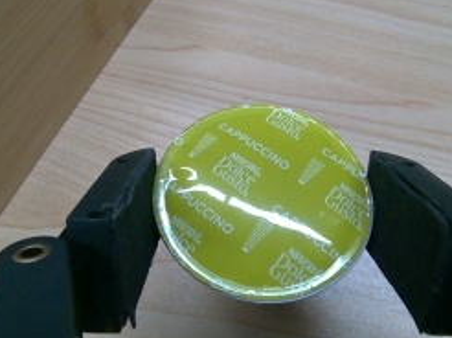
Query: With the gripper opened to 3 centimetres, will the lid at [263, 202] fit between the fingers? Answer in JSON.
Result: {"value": false}
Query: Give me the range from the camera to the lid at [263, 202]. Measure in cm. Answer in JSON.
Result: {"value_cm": 8.1}
